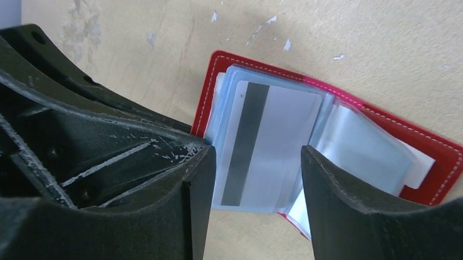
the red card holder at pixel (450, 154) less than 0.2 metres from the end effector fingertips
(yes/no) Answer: yes
